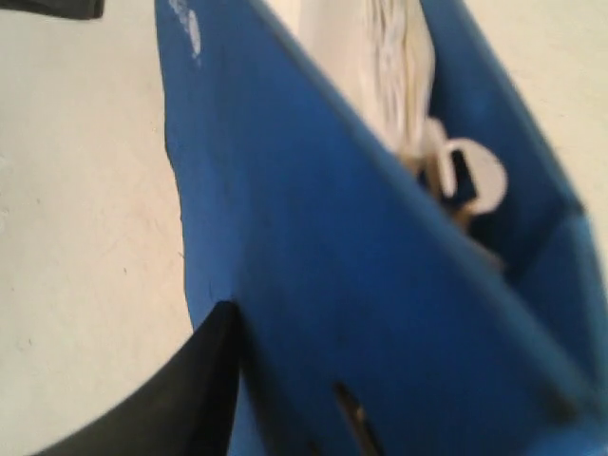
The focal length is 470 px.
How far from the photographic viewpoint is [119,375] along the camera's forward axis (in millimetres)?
346

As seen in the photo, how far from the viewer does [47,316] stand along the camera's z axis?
390 mm

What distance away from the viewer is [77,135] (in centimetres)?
47.9

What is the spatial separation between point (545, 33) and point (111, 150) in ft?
1.267

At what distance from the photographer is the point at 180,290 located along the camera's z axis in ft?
1.181

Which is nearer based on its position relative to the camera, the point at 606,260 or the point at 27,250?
the point at 606,260

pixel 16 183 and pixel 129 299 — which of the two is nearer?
pixel 129 299

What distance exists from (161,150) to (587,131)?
339mm

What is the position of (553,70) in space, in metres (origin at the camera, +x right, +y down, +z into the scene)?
(0.179, -0.099, 0.338)

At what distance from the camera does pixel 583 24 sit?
1.137 feet

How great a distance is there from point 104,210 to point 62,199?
2.21 inches

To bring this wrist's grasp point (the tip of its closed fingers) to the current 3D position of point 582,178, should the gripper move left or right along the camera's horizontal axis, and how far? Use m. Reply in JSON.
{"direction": "right", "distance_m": 0.176}

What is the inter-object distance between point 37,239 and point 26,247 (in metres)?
0.013

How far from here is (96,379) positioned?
0.350 meters

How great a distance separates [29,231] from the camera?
44.0 cm

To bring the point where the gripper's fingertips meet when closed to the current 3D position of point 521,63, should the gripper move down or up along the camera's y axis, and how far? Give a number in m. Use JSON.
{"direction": "up", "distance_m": 0.142}

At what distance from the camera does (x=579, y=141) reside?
311 mm

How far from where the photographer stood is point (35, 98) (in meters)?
0.531

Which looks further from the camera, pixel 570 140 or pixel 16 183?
pixel 16 183

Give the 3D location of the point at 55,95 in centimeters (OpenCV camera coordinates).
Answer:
(-27.3, -12.6, 52.2)

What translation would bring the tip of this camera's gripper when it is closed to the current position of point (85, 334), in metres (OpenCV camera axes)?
(-0.172, 0.065, 0.251)

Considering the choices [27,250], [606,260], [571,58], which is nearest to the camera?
[606,260]

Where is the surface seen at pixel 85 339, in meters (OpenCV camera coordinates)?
(-0.170, 0.102, 0.369)

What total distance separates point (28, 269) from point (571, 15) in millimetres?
491

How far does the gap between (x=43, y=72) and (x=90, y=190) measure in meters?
0.207

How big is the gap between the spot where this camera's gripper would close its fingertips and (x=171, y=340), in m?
0.252

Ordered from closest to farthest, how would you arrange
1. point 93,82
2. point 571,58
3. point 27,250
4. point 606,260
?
1. point 606,260
2. point 571,58
3. point 27,250
4. point 93,82
